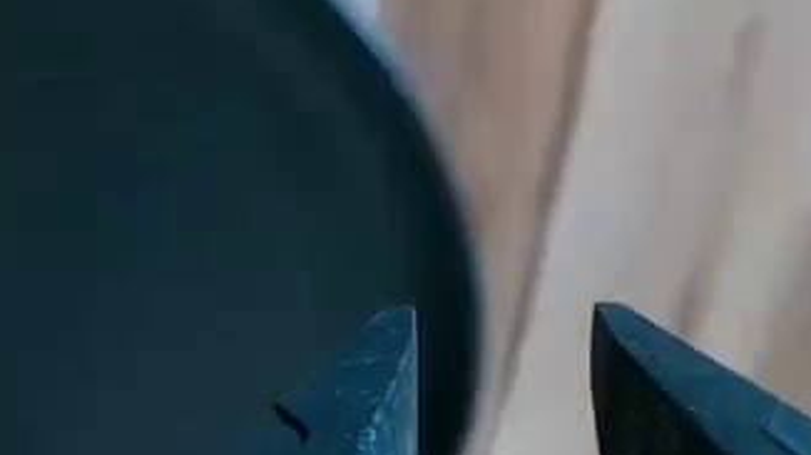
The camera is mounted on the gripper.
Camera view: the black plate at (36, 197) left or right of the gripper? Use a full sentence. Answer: To center on the black plate at (36, 197), the arm must translate left.
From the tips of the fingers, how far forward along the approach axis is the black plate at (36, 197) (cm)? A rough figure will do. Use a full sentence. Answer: Projected onto the approach axis, the distance from the fingertips to the black plate at (36, 197) comes to 7 cm.
